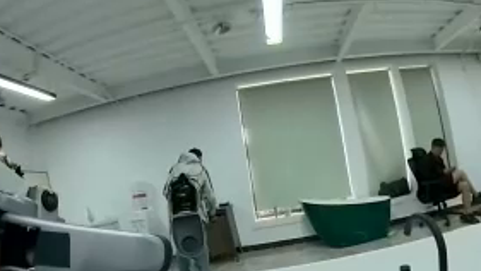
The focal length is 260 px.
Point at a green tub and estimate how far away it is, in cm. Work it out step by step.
Location: (348, 218)
Endpoints: (310, 224), (390, 219)
Size in the image = sqrt((390 - 310)**2 + (224 - 219)**2) = 80 px
Physical size ~ 115.5 cm
Distance = focal length * physical size / size in the image = 260 * 115.5 / 80 = 375.4 cm
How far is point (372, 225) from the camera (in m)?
3.468
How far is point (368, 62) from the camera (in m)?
4.295
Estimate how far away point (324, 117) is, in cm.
427.9
